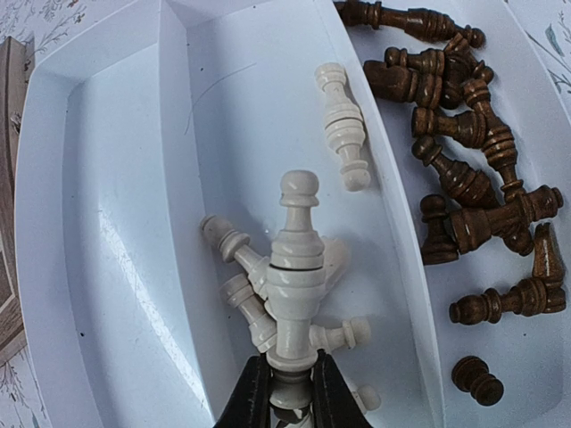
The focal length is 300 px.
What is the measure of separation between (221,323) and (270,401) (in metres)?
0.060

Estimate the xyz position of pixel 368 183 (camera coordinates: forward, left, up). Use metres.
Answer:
(0.114, -0.031, 0.011)

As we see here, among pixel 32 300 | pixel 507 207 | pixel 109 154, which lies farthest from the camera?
pixel 109 154

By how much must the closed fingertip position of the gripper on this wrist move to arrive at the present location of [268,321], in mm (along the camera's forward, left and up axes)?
(16, 8, 11)

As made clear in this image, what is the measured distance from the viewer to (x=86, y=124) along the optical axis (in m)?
0.159

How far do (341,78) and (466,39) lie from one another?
7.0 centimetres

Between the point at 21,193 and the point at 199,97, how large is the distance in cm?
11.4

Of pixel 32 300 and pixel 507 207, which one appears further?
pixel 32 300

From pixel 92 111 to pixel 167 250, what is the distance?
109 millimetres

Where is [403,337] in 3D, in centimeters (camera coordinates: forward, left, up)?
(11.2, -4.8, -5.2)

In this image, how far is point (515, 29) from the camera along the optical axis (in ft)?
0.300

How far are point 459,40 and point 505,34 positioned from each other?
2.4 centimetres

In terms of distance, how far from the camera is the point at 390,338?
11.3 centimetres

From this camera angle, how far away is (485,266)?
109 millimetres

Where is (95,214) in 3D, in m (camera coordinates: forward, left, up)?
(0.147, 0.107, -0.001)

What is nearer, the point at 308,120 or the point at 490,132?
the point at 490,132

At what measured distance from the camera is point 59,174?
0.508 ft

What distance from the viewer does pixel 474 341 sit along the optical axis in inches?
4.17

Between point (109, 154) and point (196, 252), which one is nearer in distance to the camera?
point (196, 252)

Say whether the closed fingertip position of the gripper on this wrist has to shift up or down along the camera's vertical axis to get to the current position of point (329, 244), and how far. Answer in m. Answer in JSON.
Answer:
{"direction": "up", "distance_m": 0.040}

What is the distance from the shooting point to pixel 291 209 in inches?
3.30

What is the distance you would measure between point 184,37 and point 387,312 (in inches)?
7.02

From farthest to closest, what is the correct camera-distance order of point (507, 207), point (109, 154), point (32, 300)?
point (109, 154), point (32, 300), point (507, 207)

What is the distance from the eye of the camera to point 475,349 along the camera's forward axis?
0.105 meters

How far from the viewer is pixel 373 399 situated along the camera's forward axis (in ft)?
0.343

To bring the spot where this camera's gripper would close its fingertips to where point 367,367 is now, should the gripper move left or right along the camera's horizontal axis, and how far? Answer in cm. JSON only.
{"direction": "right", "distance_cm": 3.2}

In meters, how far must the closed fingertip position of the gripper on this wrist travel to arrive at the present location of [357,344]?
0.031
